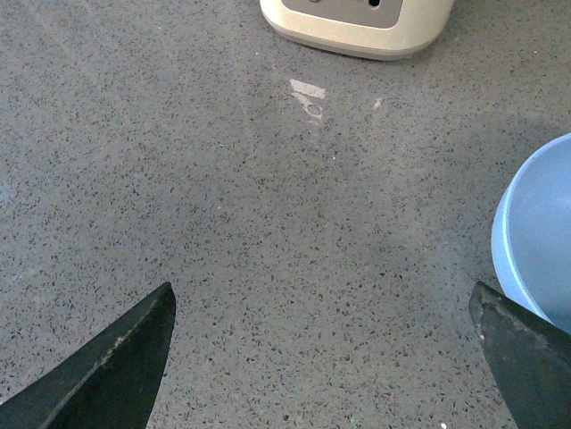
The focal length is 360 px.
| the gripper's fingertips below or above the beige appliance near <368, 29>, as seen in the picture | Below. |
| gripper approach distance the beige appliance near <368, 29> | 20.6 cm. |
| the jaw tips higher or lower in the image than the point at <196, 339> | Higher. |
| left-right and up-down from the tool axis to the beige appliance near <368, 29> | Right 5.0 cm / up 6.1 cm. |
